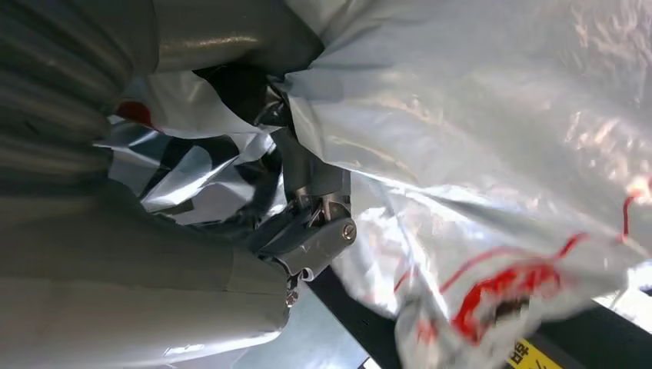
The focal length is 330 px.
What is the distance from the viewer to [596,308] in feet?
0.77

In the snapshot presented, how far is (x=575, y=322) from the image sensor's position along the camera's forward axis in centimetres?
23.4

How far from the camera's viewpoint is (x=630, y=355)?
0.21 metres

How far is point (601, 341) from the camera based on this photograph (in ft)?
0.73

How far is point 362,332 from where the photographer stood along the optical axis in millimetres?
278
